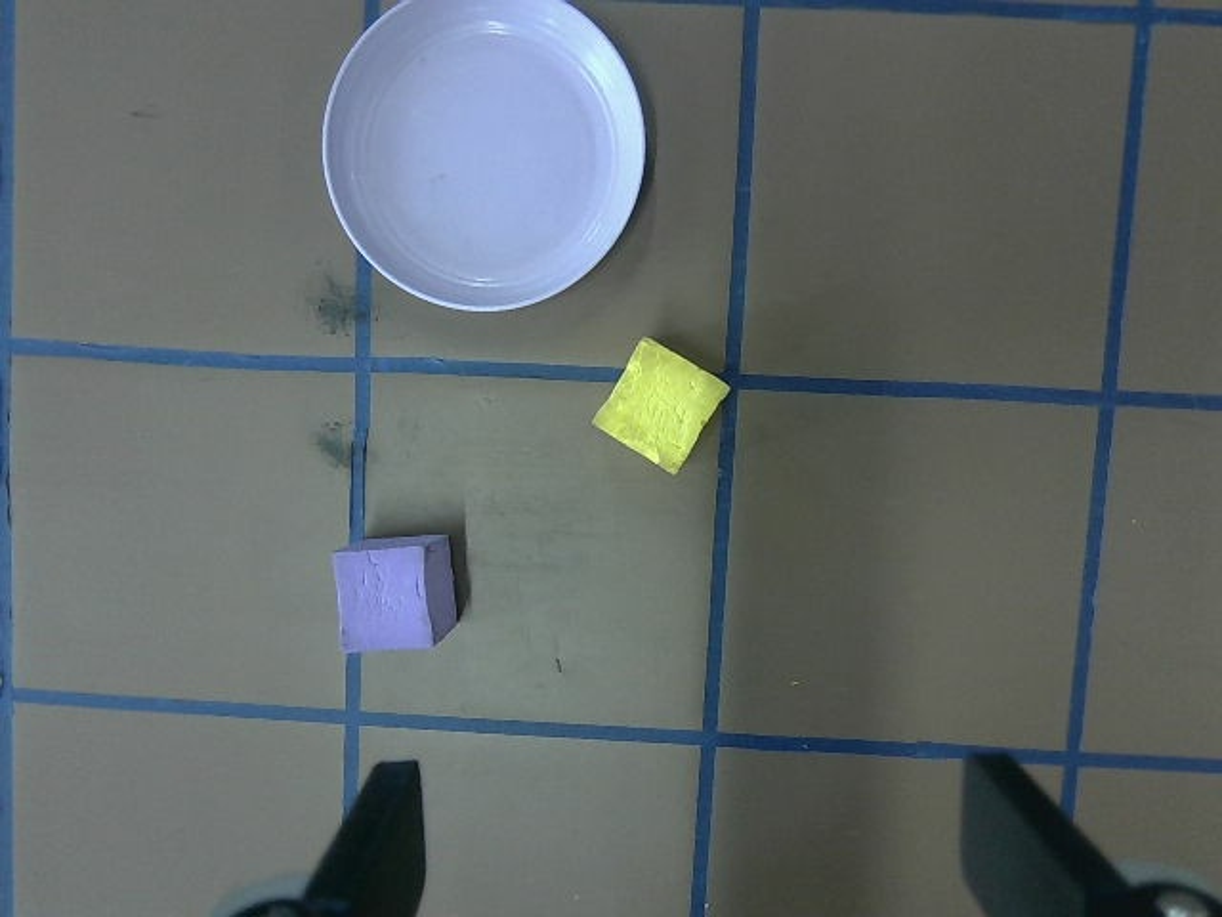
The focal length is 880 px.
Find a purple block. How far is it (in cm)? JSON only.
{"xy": [392, 581], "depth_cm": 52.8}
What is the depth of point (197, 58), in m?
0.566
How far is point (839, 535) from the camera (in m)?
0.577
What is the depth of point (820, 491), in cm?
57.5
